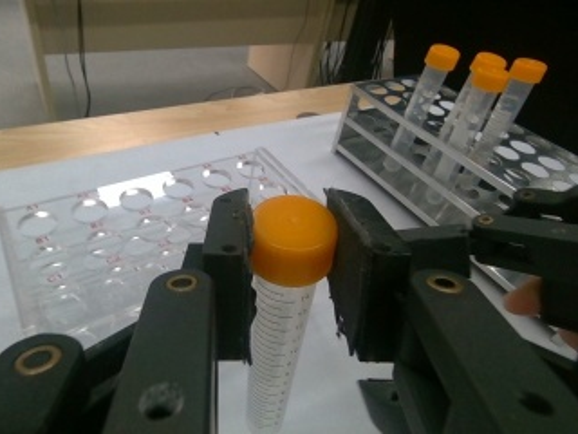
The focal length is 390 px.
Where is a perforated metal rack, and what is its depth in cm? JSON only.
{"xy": [530, 163], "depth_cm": 28.4}
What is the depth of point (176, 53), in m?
2.364
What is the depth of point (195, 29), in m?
1.485
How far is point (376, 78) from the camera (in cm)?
151.6
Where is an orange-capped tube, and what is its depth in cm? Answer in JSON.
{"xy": [286, 263], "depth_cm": 8.5}
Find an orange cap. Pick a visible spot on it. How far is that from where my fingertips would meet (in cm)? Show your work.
Where the fingertips would meet: at (282, 224), depth ≈ 11.2 cm
Orange cap: at (291, 237), depth ≈ 8.9 cm
Ahead = object depth - fingertip depth = 8.9 - 11.2 = -2.3 cm
Right of the fingertips ≈ 0.0 cm
Down from the fingertips ≈ 0.3 cm
Total distance = √(ahead² + right² + down²) = √((-2.3)² + 0.0² + 0.3²) = 2.3 cm
